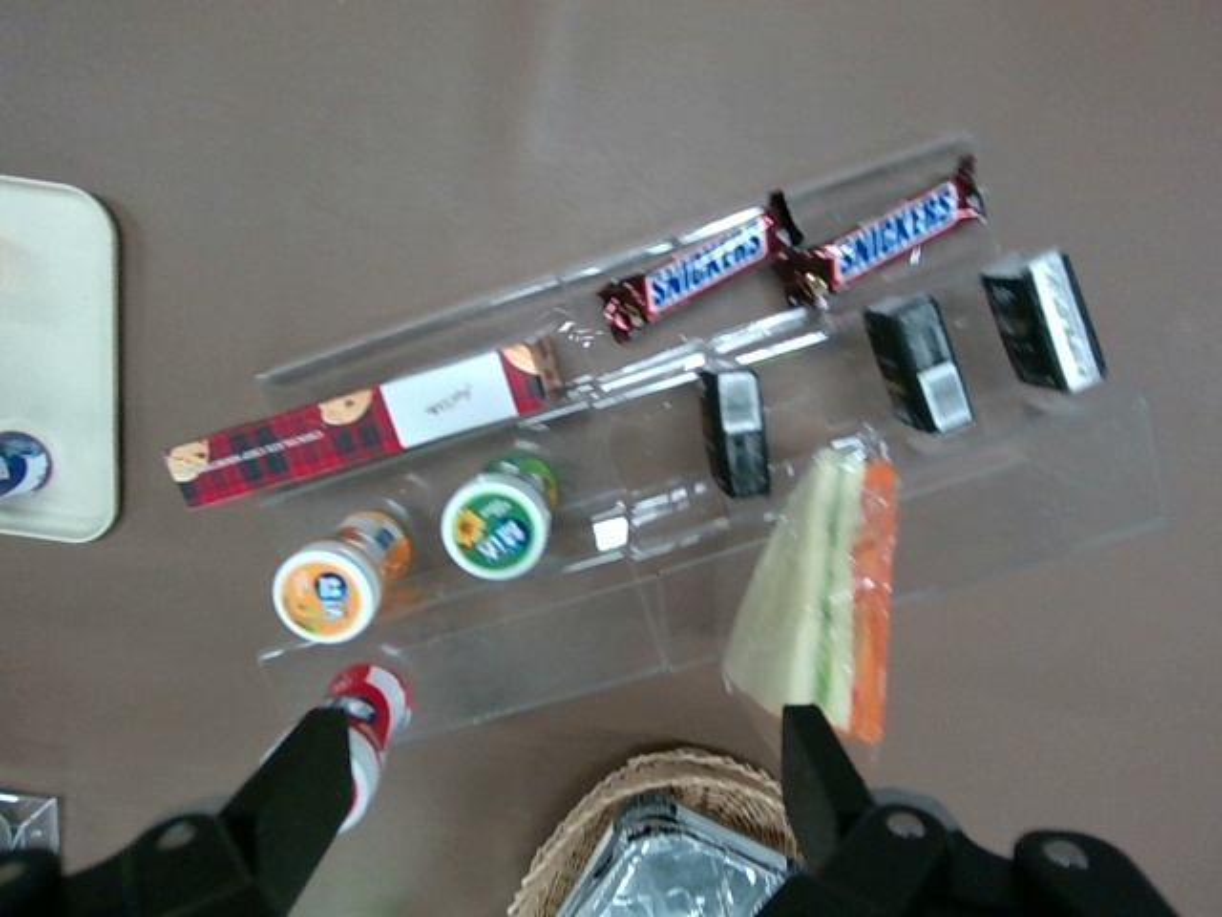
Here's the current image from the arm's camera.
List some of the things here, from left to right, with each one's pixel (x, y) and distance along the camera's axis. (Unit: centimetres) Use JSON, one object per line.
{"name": "white tray", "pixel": [58, 243], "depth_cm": 52.9}
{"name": "red plaid cookie box", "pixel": [415, 409], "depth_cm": 43.8}
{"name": "Snickers chocolate bar", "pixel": [631, 304], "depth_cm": 49.0}
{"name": "clear plastic tray", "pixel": [646, 570], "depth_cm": 56.7}
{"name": "silver foil package", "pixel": [659, 856], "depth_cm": 54.6}
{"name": "woven basket", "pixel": [728, 791], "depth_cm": 56.3}
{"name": "small black box", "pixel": [736, 442], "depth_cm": 40.4}
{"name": "Snickers chocolate bar", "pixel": [810, 277], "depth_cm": 48.4}
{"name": "small black box", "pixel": [907, 335], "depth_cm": 39.0}
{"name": "small black box", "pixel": [1037, 304], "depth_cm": 38.8}

